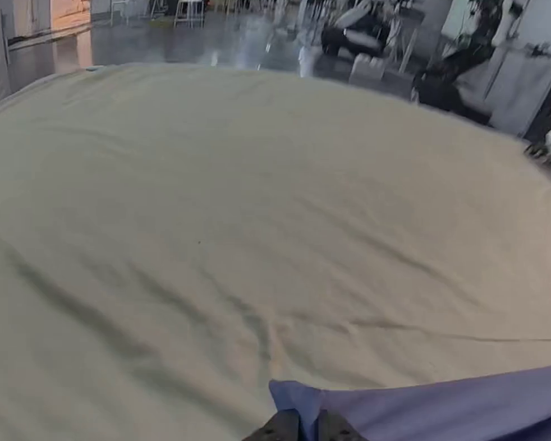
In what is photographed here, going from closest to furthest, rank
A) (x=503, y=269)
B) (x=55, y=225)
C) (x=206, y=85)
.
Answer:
(x=55, y=225), (x=503, y=269), (x=206, y=85)

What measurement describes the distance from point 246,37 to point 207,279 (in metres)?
4.556

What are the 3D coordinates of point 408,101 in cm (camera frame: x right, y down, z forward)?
(119.7, -116.4, 270.8)

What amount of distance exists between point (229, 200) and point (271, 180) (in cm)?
7.1

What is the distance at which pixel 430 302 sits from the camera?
0.301m

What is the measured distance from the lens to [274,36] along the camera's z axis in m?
4.236

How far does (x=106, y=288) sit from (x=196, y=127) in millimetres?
340

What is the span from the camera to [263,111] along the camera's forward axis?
2.006ft

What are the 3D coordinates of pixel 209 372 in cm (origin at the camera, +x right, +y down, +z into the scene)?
(-5.3, 11.4, 22.0)

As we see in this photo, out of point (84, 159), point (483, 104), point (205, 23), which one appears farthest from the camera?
point (205, 23)

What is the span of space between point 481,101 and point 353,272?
2.751m

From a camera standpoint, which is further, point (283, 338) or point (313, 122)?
point (313, 122)

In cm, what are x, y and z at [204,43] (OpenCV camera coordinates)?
(-88.6, -215.6, 348.3)

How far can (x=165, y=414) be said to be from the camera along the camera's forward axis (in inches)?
7.50

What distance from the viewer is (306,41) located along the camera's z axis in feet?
13.824

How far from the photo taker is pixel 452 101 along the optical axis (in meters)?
2.213

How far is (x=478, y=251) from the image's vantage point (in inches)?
15.12

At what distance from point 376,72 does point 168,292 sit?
135.75 inches

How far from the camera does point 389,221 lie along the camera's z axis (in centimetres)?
39.7

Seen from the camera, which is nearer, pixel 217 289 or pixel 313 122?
pixel 217 289

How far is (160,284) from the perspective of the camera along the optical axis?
0.910 ft

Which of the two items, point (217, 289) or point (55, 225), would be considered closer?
point (217, 289)

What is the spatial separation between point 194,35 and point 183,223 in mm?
4546
